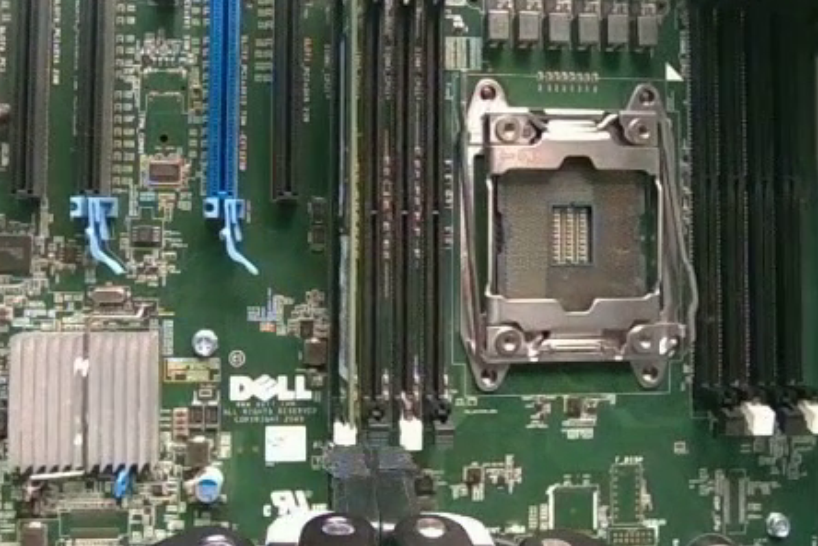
Operator: Which is horizontally closer to the right edge of the image, the grey heatsink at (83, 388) or the CPU socket?
a) the CPU socket
b) the grey heatsink
Robot: a) the CPU socket
Operator: Suppose the camera faces due south. Is the grey heatsink on the west or east side of the CPU socket?
a) east
b) west
Robot: a) east
Operator: To drag a selection box from the center of the grey heatsink to the center of the CPU socket in top-origin pixel coordinates, would the y displacement be positive or negative?
a) negative
b) positive
Robot: a) negative
